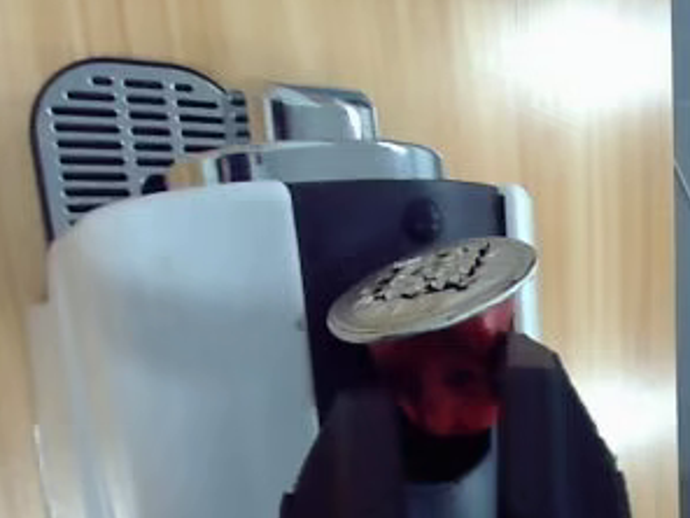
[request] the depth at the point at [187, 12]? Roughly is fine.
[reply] 35 cm
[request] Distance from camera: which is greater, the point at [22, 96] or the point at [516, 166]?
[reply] the point at [516, 166]
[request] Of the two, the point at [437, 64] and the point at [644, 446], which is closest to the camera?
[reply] the point at [437, 64]
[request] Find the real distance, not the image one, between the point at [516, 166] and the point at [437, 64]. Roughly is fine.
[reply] 8 cm
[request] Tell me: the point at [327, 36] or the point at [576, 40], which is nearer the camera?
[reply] the point at [327, 36]
